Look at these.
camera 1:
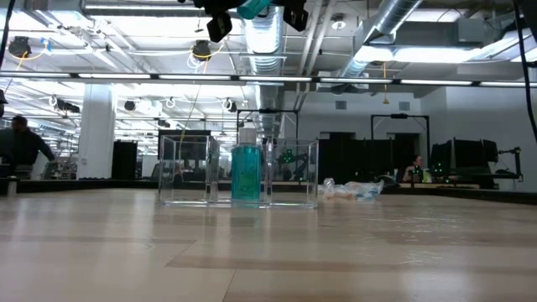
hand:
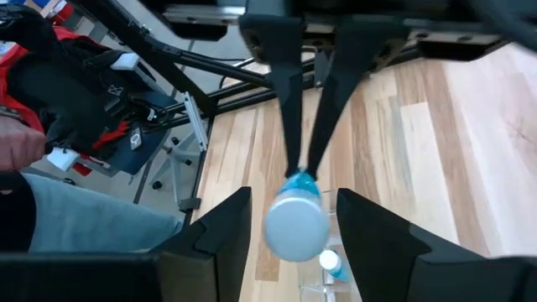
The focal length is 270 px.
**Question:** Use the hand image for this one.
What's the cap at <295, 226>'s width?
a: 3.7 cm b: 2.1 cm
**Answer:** b

